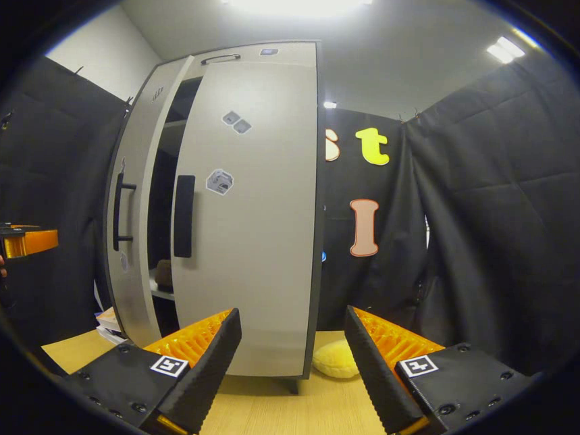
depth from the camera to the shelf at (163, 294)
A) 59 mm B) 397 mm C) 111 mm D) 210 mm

B)

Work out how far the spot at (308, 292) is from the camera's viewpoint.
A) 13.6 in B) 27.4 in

A)

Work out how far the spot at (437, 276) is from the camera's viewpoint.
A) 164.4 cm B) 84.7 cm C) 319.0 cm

B)

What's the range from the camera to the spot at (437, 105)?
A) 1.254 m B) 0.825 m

B)

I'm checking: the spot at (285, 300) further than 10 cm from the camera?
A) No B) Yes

B)

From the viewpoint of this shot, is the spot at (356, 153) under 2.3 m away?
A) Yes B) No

A)

